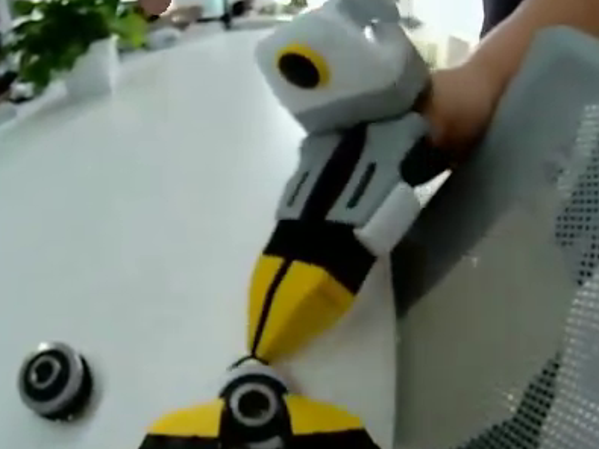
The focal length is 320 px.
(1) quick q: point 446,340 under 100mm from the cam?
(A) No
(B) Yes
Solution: A
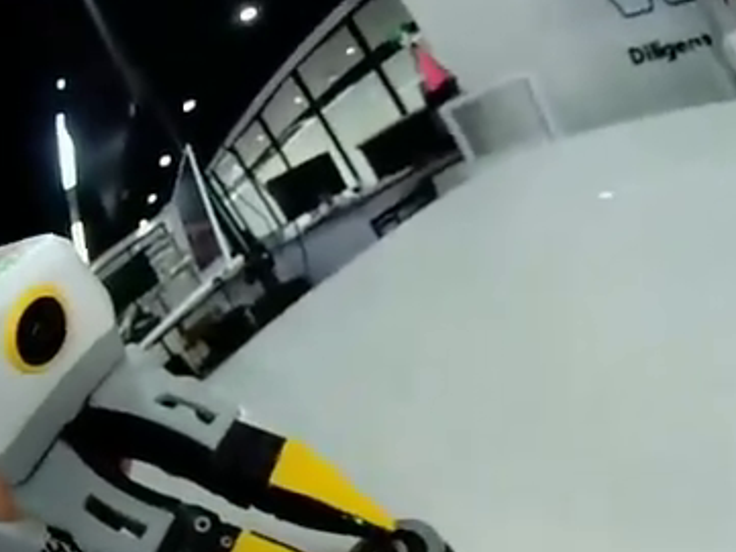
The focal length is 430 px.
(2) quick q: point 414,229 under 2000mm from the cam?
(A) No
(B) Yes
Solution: B
